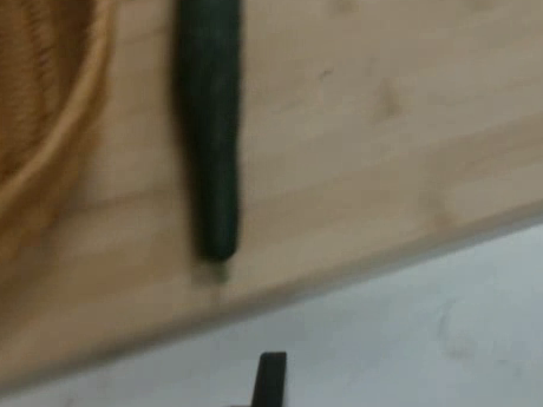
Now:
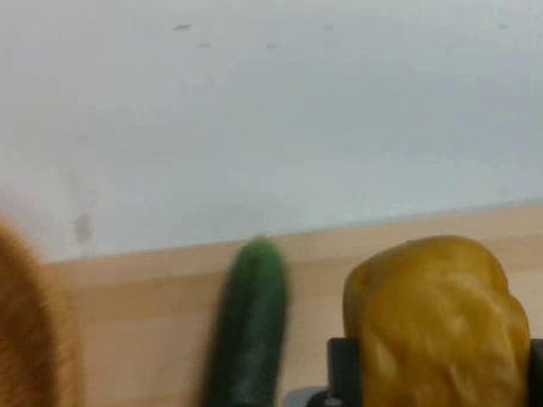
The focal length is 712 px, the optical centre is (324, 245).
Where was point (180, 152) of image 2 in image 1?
out of view
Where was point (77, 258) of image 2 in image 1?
out of view
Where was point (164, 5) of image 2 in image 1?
out of view
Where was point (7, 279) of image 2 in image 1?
out of view
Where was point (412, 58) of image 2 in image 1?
out of view
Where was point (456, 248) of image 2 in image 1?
out of view
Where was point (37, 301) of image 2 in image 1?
out of view
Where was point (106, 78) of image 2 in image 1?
out of view
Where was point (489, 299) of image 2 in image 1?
out of view
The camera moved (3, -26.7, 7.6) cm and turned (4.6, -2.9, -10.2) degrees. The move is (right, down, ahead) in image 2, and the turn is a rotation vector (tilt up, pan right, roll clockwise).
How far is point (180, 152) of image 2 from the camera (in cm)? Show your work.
Match in image 1: out of view, so can't triangulate
Depth ~ 47.3 cm
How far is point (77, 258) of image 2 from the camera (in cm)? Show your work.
Match in image 1: out of view, so can't triangulate
Depth ~ 43.6 cm
